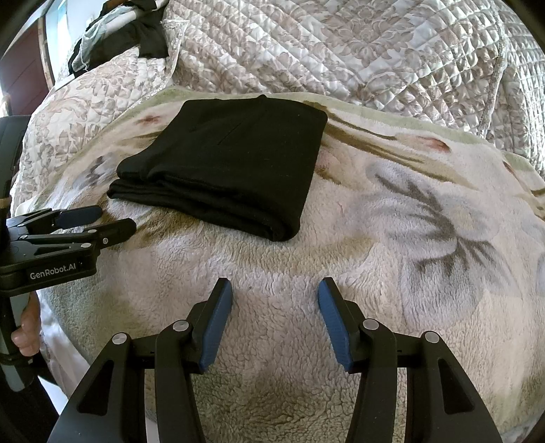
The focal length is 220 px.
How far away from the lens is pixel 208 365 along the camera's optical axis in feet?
0.207

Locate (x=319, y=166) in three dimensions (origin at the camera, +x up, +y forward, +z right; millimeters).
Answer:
(53, 201, 46)

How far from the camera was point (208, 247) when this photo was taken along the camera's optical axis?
14.0 cm

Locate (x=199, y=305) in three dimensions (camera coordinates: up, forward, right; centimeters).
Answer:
(-3.9, 9.2, -3.4)

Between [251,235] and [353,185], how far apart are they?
0.101 m

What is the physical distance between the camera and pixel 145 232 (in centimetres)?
15.2

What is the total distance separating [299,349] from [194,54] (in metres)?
0.608

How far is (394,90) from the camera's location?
318 mm

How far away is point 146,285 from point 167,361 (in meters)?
0.083

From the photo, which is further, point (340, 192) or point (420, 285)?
point (340, 192)

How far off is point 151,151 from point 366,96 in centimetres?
39.7

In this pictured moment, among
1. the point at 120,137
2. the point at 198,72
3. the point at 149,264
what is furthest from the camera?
the point at 198,72

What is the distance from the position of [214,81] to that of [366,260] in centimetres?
52.5

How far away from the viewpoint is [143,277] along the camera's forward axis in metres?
0.124

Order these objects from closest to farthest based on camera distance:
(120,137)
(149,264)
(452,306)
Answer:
(452,306) < (149,264) < (120,137)

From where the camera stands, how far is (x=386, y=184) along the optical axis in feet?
0.583

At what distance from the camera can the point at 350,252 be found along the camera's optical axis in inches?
5.20

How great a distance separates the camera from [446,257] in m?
0.121

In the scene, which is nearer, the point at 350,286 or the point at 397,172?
the point at 350,286

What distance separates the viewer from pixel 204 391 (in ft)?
0.259

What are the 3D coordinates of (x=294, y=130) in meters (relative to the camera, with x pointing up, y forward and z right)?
(0.087, 0.194, 0.021)

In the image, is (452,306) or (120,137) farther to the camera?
(120,137)

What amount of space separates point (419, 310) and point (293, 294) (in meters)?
0.078
